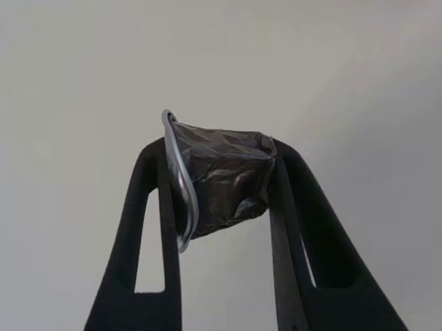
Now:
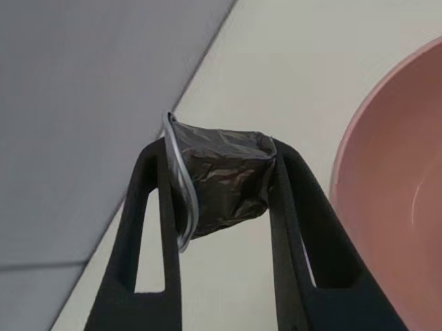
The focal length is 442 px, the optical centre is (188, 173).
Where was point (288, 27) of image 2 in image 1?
out of view
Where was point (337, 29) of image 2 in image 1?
out of view
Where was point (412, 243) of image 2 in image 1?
out of view
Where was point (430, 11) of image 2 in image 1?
out of view
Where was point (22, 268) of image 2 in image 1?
out of view
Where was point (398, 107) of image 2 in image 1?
out of view
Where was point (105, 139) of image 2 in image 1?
out of view
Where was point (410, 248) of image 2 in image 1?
out of view
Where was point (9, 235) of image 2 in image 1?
out of view
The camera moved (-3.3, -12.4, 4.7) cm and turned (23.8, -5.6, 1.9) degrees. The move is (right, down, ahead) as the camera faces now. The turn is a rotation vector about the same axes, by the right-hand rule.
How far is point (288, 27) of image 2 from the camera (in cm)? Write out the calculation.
In image 1: out of view, so can't triangulate
Depth by eye: about 28.7 cm
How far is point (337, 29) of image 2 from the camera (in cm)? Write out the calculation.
In image 1: out of view, so can't triangulate
Depth by eye: about 27.2 cm
